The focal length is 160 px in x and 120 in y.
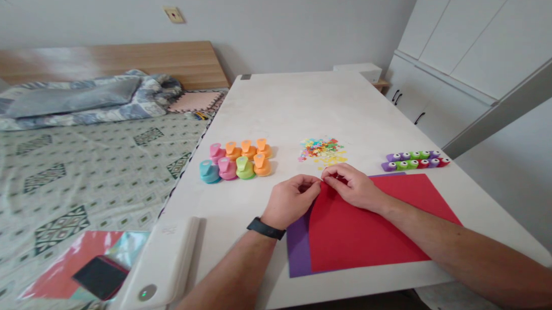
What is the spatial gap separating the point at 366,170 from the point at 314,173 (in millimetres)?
135

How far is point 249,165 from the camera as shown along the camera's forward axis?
0.409 meters

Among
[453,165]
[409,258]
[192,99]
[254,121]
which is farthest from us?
[192,99]

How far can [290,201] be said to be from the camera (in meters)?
0.256

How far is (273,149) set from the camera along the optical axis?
481 millimetres

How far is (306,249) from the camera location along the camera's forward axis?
0.263 metres

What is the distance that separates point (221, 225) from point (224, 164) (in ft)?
0.560

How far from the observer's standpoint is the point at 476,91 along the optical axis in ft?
1.861

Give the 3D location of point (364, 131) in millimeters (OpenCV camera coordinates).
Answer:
(287, -102, 467)

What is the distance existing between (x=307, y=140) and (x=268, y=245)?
36.2 cm

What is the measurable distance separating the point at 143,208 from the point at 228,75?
4.293 ft

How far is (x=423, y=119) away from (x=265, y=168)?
4.105 ft

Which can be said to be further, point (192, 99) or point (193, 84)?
point (193, 84)

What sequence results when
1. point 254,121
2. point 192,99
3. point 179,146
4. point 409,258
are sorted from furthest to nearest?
point 192,99 > point 179,146 > point 254,121 > point 409,258

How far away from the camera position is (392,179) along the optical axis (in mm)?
316

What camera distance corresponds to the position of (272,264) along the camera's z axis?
0.876ft

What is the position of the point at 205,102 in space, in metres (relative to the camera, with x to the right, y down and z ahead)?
(-0.500, -0.515, 1.356)

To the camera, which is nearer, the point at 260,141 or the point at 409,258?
the point at 409,258

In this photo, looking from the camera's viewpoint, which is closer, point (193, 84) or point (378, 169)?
point (378, 169)

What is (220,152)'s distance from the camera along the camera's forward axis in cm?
46.6

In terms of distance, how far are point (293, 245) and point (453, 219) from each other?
1.073 ft

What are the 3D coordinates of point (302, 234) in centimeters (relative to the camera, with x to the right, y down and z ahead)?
(5.0, 19.8, 28.5)

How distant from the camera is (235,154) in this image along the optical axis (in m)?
0.454
